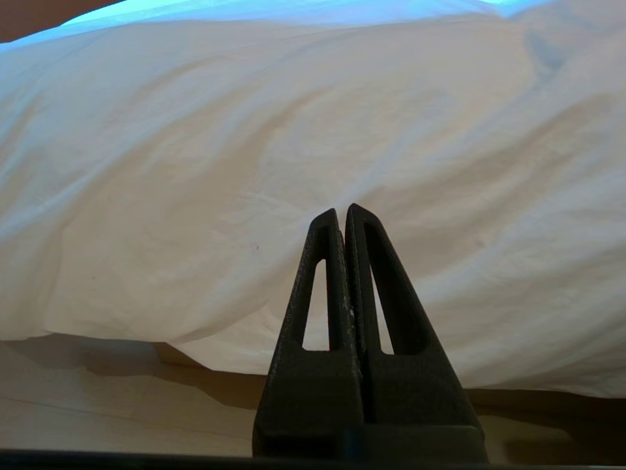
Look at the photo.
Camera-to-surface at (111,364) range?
876 mm
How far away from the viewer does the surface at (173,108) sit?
483 mm
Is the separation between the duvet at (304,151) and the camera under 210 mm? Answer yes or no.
no
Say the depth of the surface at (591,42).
482 mm
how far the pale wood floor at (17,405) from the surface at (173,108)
739 mm
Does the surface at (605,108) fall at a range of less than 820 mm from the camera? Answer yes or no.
yes
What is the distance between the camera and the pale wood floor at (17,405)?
827 mm
